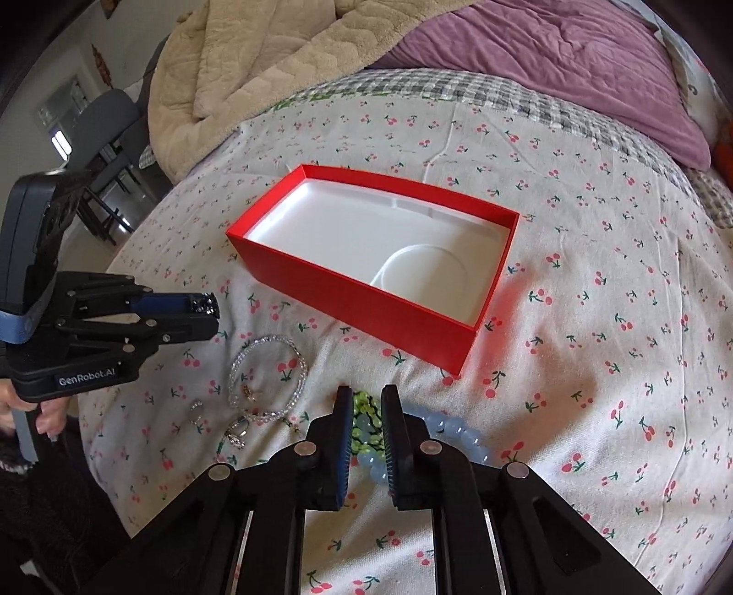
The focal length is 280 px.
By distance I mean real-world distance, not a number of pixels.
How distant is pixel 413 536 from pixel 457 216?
189mm

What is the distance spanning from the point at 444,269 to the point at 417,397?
3.00 inches

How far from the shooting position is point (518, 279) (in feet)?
0.60

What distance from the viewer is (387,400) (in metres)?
0.10

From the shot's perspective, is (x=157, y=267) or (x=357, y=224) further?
(x=157, y=267)

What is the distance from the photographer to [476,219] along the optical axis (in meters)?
0.16

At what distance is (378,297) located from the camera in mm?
135

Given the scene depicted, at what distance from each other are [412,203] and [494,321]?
0.10 m

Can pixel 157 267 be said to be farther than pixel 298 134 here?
No

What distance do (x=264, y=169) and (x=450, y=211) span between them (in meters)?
0.26

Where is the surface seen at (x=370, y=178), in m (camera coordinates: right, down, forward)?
(0.002, -0.103, 0.185)

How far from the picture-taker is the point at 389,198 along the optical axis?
18.4cm

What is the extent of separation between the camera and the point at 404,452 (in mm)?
77

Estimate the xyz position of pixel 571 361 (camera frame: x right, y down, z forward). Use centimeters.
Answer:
(12.8, 2.5, 14.3)

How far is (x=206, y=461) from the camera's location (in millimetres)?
155

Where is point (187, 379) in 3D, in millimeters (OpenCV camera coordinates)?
(-143, 45, 187)

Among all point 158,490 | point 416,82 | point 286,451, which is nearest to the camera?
point 286,451

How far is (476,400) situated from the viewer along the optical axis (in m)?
0.15

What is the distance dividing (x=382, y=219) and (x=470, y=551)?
7.30 inches

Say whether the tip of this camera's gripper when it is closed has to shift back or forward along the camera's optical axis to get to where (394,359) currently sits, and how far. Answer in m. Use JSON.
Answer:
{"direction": "forward", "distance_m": 0.042}

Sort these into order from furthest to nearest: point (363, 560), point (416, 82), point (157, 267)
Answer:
point (416, 82)
point (157, 267)
point (363, 560)

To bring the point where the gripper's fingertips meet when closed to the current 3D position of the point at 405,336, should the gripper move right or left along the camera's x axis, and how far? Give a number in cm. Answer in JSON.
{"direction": "right", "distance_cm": 2.0}

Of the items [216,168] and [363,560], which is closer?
[363,560]

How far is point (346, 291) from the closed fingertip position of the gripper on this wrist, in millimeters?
57

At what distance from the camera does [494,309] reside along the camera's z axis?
0.581 feet

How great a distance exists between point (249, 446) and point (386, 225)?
0.563 feet

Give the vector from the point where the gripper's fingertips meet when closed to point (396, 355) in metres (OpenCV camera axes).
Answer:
(0.016, -0.016, 0.044)
